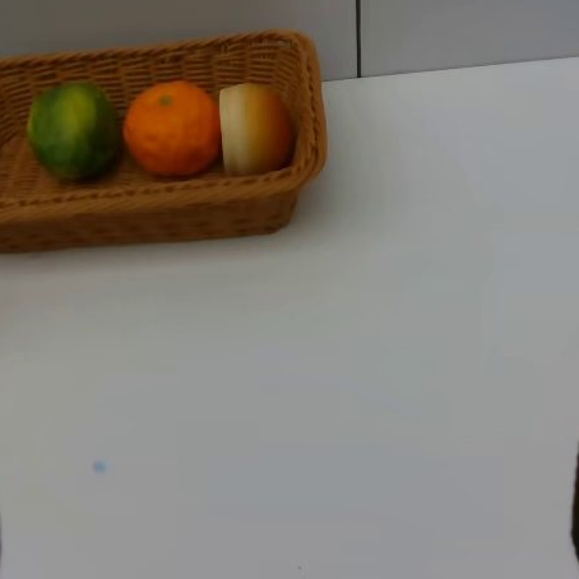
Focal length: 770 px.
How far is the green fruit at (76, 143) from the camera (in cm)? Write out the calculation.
Physical size ≈ 6.0 cm
Edge pixels: (58, 87), (88, 177)
Size in the image = √((88 − 58)² + (177 − 87)²) = 95 px
Distance from the camera = focal length × physical size ÷ size in the image = 770 × 6.0 ÷ 95 = 48.6 cm
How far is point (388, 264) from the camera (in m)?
0.467
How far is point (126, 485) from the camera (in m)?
0.381
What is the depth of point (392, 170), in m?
0.529
